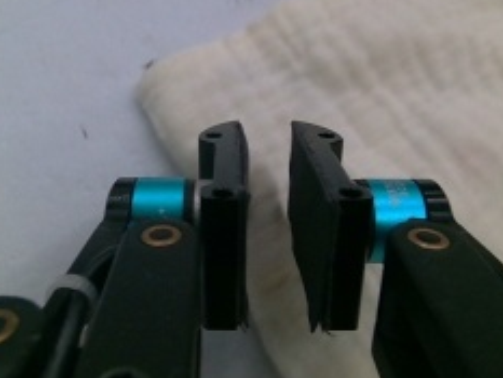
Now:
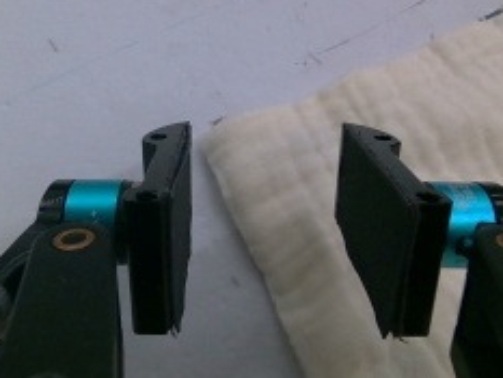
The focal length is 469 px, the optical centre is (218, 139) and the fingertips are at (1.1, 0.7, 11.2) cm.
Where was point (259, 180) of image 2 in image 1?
[190, 115]
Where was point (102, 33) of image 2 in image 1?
out of view
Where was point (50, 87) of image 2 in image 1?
out of view
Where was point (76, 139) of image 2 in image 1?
[11, 95]
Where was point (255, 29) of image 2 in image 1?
out of view
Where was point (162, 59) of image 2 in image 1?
[93, 11]
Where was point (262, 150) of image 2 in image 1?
[192, 86]
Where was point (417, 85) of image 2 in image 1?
[347, 7]
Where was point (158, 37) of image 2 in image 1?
out of view
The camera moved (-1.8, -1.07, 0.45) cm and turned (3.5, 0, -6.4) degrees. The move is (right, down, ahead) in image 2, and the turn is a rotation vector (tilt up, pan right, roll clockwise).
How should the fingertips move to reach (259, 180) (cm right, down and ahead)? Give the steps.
In image 1: (190, 115)
Lens distortion: small
Corrected for the turn = (190, 115) rotated by (-3.5, 0, 6.4) degrees = (191, 141)
Disparity in x = 191 - 259 = -68 px
Pixels from centre = 191 - 218 = -27 px
Depth = (focal length · move right - pixels from centre · move ahead) / disparity = (469 · (-1.8) - (-27) · 0.45) / (-68) = (-844.2 - (-12.15)) / (-68) = -832.05 / (-68) = 12.2 cm
Right of the camera = (x - centre x) · depth / focal length = (259 - 218) · 12.2 / 469 = 1.1 cm
Down from the camera = (y - centre y) · depth / focal length = (180 - 139) · 12.2 / 469 = 1.1 cm
From the fingertips = (right, down, depth) - fingertips = (1.1, 1.1, 12.2) - (1.1, 0.7, 11.2) = (0.0, 0.4, 1.0) cm
Between the fingers? maybe
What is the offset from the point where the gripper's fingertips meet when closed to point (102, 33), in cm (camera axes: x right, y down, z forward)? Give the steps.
In image 1: out of view, so can't triangulate
Estimated depth ≈ 14.8 cm
Right of the camera = (x - centre x) · depth / focal length = (102 - 218) · 14.8 / 469 = -3.7 cm
Down from the camera = (y - centre y) · depth / focal length = (33 - 139) · 14.8 / 469 = -3.3 cm
From the fingertips = (right, down, depth) - fingertips = (-3.7, -3.3, 14.8) - (1.1, 0.7, 11.2) = (-4.8, -4.0, 3.6) cm
Between the fingers? no
